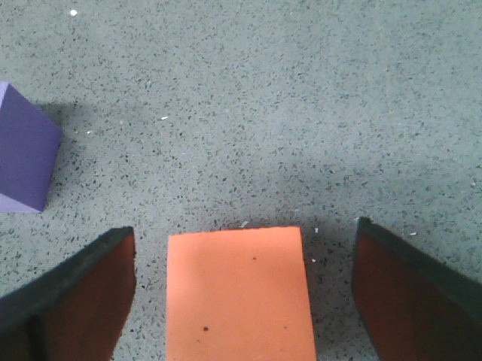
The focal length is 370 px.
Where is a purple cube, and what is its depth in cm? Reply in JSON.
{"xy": [31, 135], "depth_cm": 22.5}
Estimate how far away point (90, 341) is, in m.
0.084
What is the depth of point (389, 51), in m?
0.269
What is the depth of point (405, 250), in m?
0.090
